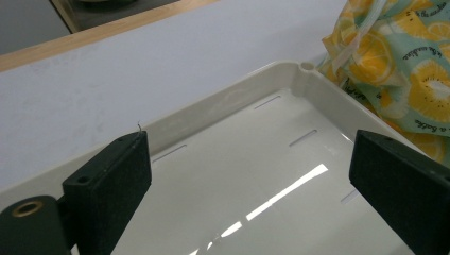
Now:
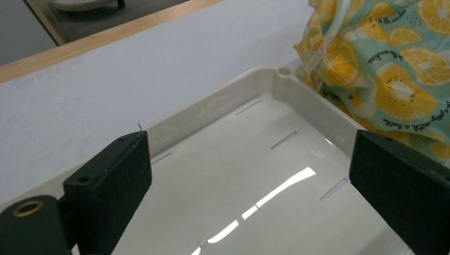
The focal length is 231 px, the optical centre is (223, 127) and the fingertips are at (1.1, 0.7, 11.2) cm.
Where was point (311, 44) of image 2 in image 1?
[342, 37]
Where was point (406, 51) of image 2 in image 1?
[443, 48]
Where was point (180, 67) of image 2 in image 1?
[196, 58]
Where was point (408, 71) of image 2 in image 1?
[446, 70]
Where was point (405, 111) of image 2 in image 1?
[443, 112]
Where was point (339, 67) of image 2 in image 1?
[369, 63]
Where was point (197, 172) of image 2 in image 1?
[209, 166]
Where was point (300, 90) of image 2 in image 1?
[324, 87]
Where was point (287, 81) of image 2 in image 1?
[309, 76]
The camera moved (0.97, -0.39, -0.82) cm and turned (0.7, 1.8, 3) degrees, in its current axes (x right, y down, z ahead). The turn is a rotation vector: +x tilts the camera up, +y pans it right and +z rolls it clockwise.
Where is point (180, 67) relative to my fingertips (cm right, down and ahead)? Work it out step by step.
Match in image 1: (196, 58)
Lens distortion: small
With the camera's turn undone = (196, 58) rotated by (-0.7, -1.8, -3) degrees = (185, 62)
Parallax in x = 185 - 180 = 5 px, too small to triangulate
Estimated depth ≈ 31.0 cm
Right of the camera = (x - centre x) * depth / focal length = (180 - 223) * 31.0 / 231 = -5.8 cm
Down from the camera = (y - centre y) * depth / focal length = (67 - 127) * 31.0 / 231 = -8.1 cm
Offset = (right, down, depth) - fingertips = (-5.8, -8.1, 31.0) - (1.1, 0.7, 11.2) = (-6.9, -8.8, 19.8) cm
Would closing now pinch that exact spot? no
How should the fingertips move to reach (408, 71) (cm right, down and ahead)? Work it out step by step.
Match in image 1: (446, 70)
Lens distortion: small
With the camera's turn undone = (446, 70) rotated by (-0.7, -1.8, -3) degrees = (429, 64)
Parallax in x = 429 - 408 = 21 px
Pixels from centre = 429 - 223 = 206 px
Depth = (focal length * move right - pixels from centre * move ahead) / parallax = (231 * 0.97 - 206 * (-0.82)) / 21 = (224.07 - (-168.92)) / 21 = 392.99 / 21 = 18.7 cm
Right of the camera = (x - centre x) * depth / focal length = (408 - 223) * 18.7 / 231 = 15.0 cm
Down from the camera = (y - centre y) * depth / focal length = (71 - 127) * 18.7 / 231 = -4.5 cm
Offset = (right, down, depth) - fingertips = (15.0, -4.5, 18.7) - (1.1, 0.7, 11.2) = (13.9, -5.2, 7.5) cm
Would closing now pinch that exact spot? no
